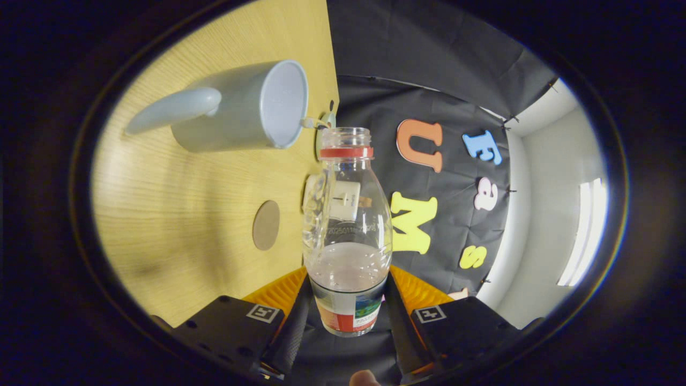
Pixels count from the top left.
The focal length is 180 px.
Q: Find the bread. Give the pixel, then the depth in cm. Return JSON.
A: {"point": null, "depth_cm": null}
